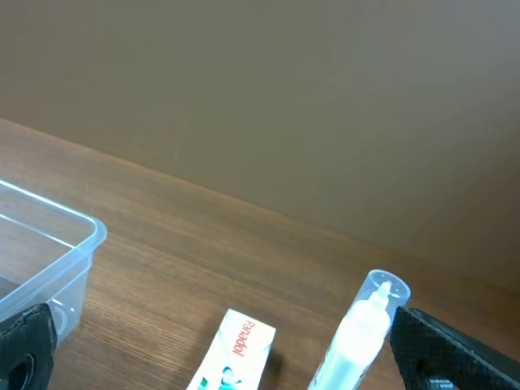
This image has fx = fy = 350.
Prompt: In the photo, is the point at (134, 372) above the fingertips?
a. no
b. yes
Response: a.

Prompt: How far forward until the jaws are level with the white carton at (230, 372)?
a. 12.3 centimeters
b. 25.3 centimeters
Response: a.

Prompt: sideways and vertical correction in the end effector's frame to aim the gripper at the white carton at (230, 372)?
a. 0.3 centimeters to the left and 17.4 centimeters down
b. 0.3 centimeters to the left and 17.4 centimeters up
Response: a.

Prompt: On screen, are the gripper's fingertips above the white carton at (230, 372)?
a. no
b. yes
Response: b.

